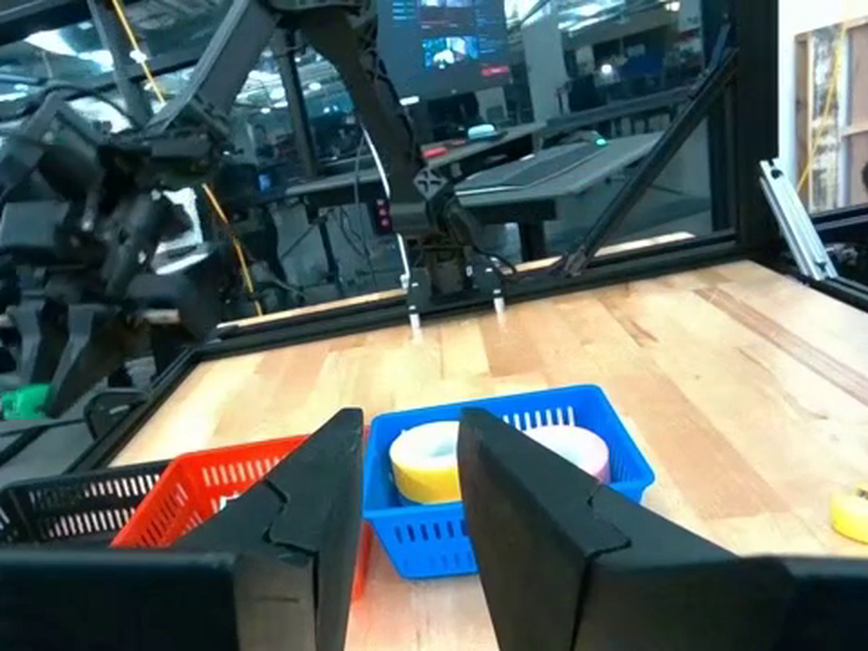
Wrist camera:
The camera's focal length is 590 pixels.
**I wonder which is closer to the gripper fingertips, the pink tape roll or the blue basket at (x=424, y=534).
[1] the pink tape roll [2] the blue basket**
2

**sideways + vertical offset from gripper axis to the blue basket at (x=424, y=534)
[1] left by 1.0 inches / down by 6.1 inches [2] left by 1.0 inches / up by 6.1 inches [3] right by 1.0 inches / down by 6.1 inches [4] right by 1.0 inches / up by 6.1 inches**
3

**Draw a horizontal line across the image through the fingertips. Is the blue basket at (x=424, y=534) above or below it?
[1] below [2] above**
1

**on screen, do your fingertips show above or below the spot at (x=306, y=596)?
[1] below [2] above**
2

